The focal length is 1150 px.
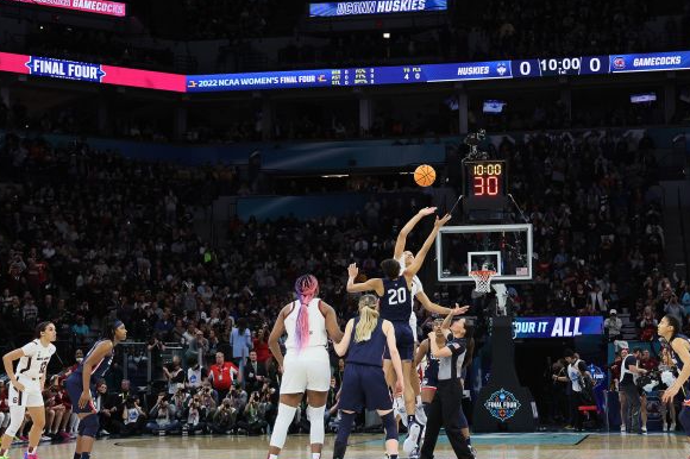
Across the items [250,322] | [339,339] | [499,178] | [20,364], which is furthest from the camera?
[250,322]

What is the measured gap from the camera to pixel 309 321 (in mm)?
12684

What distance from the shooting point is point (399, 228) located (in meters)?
39.5

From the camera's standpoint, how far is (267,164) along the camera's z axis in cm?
4583

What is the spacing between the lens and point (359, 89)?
153 ft

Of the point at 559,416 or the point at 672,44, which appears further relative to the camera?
the point at 672,44

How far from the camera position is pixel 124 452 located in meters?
20.8

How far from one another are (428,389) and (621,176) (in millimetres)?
25869

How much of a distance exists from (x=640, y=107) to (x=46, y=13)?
78.9 ft

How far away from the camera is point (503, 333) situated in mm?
23977

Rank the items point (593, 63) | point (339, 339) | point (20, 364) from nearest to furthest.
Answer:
point (339, 339)
point (20, 364)
point (593, 63)

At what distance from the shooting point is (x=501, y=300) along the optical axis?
25482 mm

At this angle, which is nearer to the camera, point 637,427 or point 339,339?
point 339,339

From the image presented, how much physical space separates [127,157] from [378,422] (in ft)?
72.2

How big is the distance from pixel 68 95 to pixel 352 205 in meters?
13.1

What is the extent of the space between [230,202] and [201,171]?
2.00 m

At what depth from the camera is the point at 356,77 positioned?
4554cm

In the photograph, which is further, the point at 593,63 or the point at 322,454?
the point at 593,63

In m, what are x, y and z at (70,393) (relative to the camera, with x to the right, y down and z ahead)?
(-3.72, 2.22, 15.59)

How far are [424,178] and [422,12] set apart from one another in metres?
24.8

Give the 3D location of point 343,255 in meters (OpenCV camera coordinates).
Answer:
(-0.06, 0.85, 38.31)

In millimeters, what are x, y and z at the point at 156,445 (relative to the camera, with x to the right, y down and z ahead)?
(-3793, 4343, 23092)

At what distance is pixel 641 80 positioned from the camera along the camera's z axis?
45177 mm
